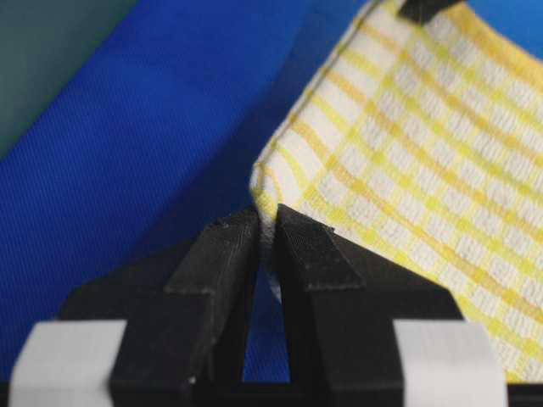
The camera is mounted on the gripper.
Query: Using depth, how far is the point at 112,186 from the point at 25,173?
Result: 3.3 centimetres
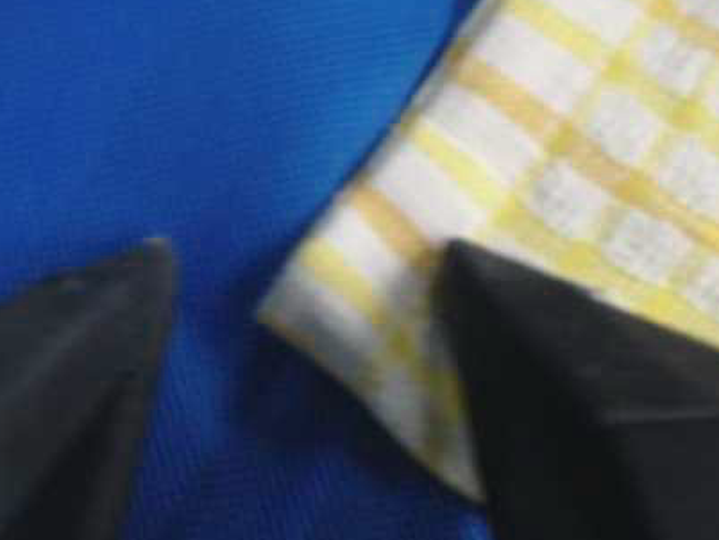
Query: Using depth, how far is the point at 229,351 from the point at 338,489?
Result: 2.4 centimetres
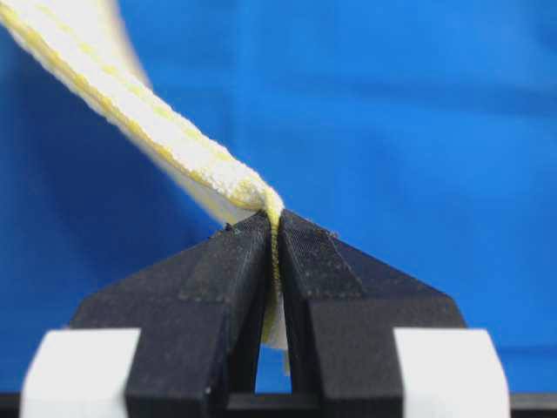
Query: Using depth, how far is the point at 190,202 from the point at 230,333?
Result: 21.0 centimetres
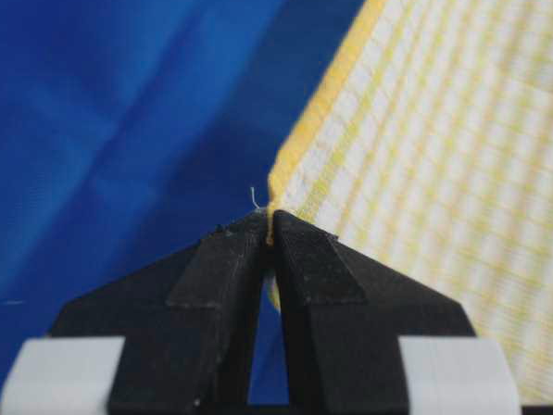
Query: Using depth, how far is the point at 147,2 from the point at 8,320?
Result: 15.7 centimetres
